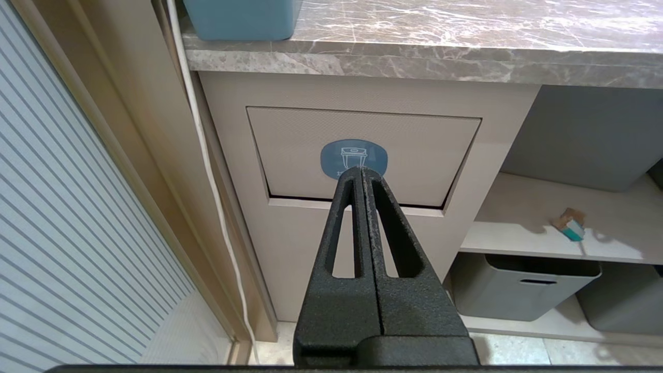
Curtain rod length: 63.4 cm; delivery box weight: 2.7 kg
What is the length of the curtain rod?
63.4 cm
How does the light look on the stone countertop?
Bright light reflects off the countertop, leaving shiny white glare on it.
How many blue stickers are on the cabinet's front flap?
There is one blue sticker on the flap.
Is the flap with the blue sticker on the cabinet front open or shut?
Shut
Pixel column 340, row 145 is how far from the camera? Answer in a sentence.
Judging by eye, pixel column 340, row 145 is 0.479 m from the camera.
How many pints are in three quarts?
There are six pints in three quarts.
